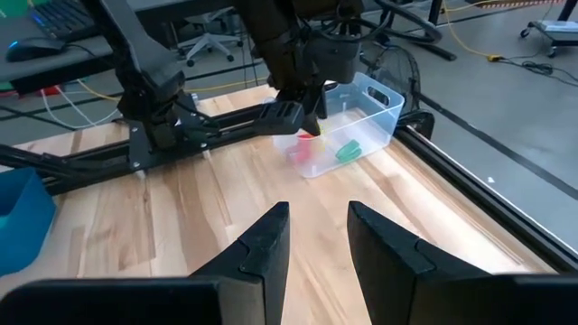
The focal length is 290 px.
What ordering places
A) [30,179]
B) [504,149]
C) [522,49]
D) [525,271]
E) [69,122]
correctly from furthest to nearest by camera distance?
[522,49] > [69,122] > [504,149] > [30,179] > [525,271]

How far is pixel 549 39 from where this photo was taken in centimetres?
270.3

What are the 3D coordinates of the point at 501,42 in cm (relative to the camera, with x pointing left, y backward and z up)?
(-203.6, -283.6, 117.8)

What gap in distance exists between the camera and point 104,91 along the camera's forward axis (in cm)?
268.1

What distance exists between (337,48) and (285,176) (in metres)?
0.21

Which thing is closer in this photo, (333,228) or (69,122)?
(333,228)

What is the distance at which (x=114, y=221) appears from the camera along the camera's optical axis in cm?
40.5

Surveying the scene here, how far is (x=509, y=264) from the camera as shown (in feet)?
1.06

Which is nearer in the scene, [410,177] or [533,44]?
[410,177]

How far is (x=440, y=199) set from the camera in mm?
401

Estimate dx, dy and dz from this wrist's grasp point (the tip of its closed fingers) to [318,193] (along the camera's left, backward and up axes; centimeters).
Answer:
(-2.4, -31.5, -2.6)

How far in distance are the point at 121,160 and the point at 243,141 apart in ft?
0.67

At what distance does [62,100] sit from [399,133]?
315.9cm

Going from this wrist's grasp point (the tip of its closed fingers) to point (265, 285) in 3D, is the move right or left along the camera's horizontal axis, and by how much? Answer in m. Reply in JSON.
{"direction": "left", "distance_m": 0.016}

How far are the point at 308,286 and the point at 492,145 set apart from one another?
6.177 ft

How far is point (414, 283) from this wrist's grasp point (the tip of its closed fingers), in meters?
0.05

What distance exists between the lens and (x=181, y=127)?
495 millimetres

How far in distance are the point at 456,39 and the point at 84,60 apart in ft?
11.01

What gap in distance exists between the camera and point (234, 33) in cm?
338.3

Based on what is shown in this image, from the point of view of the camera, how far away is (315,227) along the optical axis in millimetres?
380

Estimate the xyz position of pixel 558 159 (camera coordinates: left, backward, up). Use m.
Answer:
(-1.499, -1.639, 0.020)

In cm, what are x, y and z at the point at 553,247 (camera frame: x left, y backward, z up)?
(-28.9, -32.3, -9.5)

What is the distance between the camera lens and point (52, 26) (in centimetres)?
84.4

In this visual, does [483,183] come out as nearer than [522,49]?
Yes

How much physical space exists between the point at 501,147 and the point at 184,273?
1975 mm

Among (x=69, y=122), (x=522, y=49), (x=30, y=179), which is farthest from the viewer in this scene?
(x=522, y=49)

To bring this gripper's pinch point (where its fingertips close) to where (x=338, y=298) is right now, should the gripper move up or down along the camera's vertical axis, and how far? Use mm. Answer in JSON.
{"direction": "down", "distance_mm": 126}
